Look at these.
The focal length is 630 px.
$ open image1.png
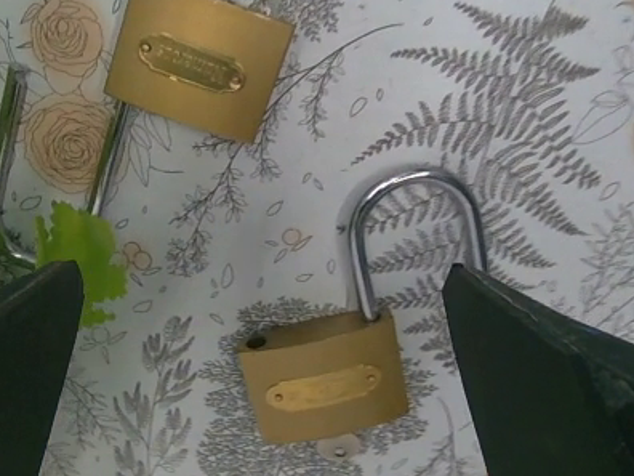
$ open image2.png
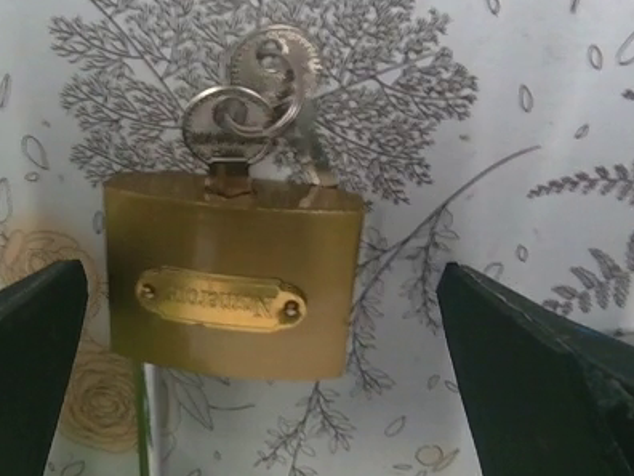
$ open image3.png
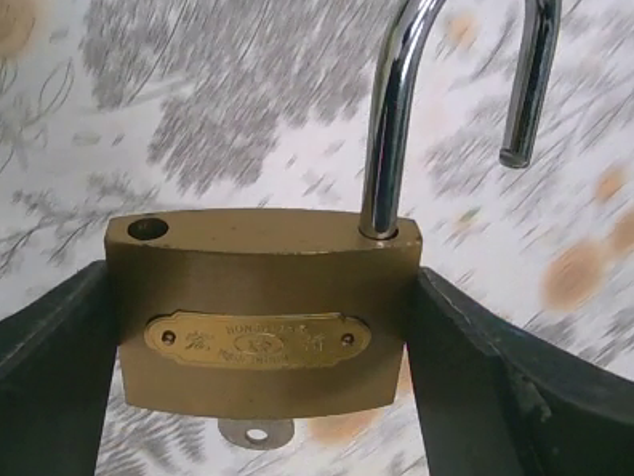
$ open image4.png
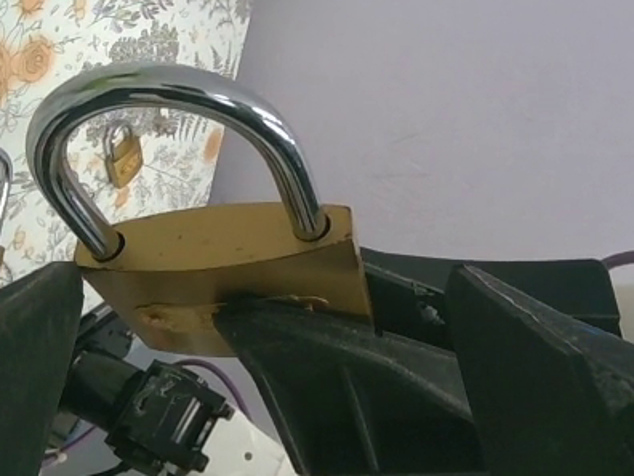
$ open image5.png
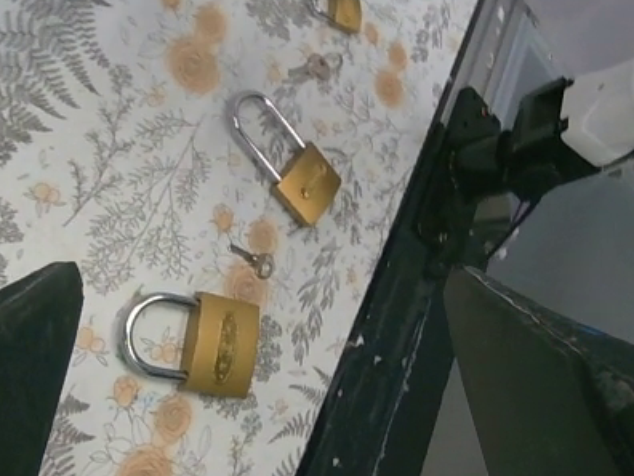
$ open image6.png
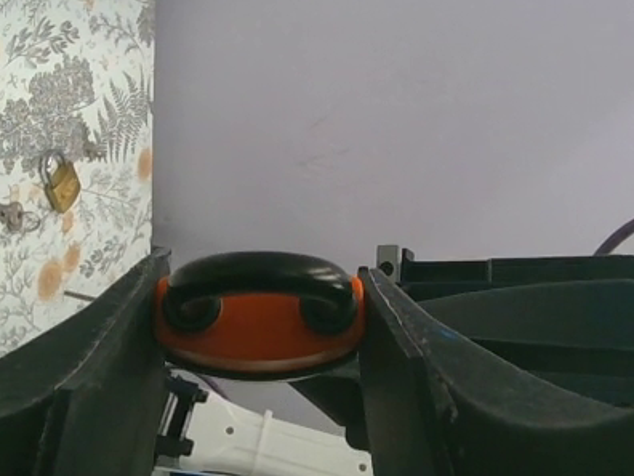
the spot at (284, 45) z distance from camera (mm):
720
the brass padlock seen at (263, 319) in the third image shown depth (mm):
132
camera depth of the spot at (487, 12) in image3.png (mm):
267
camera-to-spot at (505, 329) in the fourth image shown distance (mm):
119
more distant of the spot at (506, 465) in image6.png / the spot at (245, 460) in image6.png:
spot at (245, 460) in image6.png
